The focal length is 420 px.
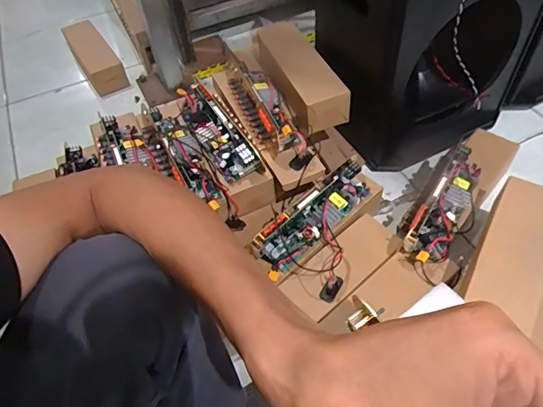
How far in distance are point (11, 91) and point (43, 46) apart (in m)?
0.19

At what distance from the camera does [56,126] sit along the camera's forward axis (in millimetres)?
1141

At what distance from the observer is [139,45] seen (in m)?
1.17

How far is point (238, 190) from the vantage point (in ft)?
2.44

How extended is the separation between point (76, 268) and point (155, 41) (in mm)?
854

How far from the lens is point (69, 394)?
0.827ft

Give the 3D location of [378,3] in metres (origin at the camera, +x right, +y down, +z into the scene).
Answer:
(0.185, -0.344, 0.719)

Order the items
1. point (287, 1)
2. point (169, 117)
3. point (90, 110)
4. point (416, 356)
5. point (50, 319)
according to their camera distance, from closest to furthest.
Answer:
point (416, 356)
point (50, 319)
point (169, 117)
point (90, 110)
point (287, 1)

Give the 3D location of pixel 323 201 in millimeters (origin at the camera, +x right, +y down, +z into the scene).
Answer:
(94, -4, 757)

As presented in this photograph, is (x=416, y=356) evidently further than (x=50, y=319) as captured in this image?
No

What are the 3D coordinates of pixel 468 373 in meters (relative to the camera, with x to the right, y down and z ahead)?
(0.067, 0.057, 0.141)

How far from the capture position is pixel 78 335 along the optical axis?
24.5 centimetres

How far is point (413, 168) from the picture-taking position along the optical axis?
0.93 m

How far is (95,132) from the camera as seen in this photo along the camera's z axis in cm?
83.6

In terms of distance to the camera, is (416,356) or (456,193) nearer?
(416,356)

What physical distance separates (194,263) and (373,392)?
0.13 meters

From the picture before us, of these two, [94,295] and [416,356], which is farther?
[94,295]

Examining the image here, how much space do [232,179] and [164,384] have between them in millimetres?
491

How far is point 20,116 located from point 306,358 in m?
1.25

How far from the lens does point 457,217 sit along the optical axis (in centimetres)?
73.7

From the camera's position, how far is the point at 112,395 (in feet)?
0.85

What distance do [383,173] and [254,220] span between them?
316 millimetres

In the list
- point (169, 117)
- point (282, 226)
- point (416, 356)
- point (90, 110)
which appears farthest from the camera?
point (90, 110)
